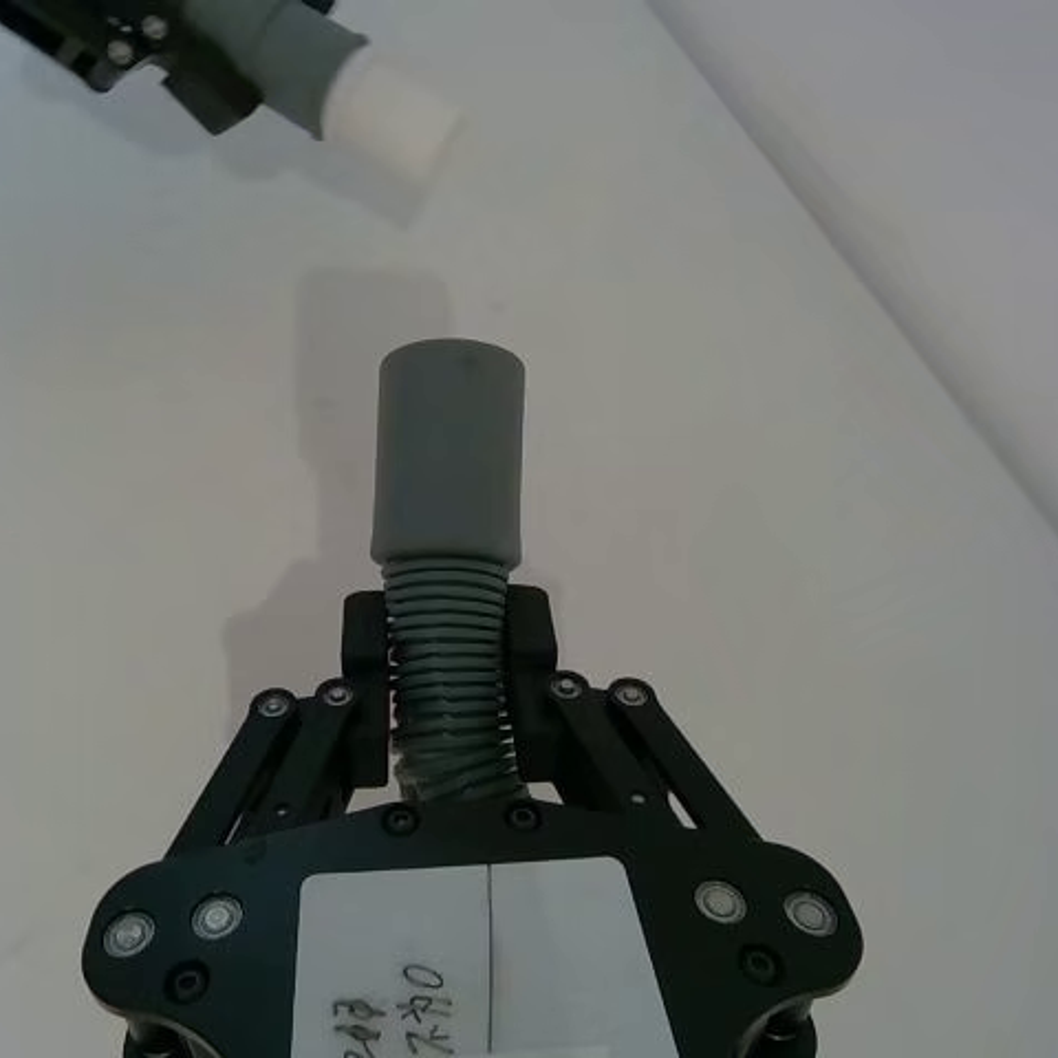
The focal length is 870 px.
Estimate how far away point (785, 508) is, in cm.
28.6
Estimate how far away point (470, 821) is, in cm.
11.3
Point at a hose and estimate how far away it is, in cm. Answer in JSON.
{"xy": [452, 463], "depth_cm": 16.2}
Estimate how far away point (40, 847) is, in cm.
21.8
